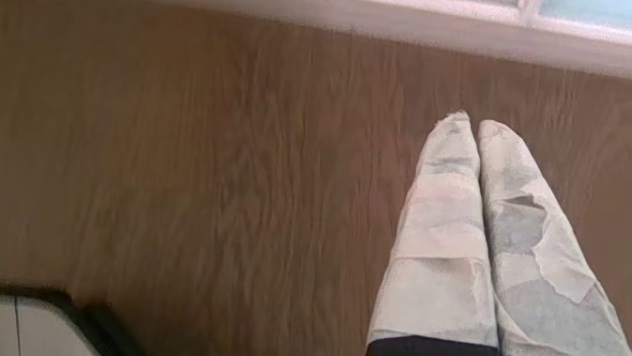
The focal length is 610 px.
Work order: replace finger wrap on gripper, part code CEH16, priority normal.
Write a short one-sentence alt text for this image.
Two gripper fingers in ragged whitish wrapping reach over a brown wood-grain surface.
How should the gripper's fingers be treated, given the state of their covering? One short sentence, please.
Handle them gently, since the pale wrapping is torn and peeling in places.
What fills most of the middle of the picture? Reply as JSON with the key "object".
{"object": "brown wood-grain surface"}
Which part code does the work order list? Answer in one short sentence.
The work order lists part code CEH16.
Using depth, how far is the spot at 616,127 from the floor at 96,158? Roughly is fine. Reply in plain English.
Around 59 cm.
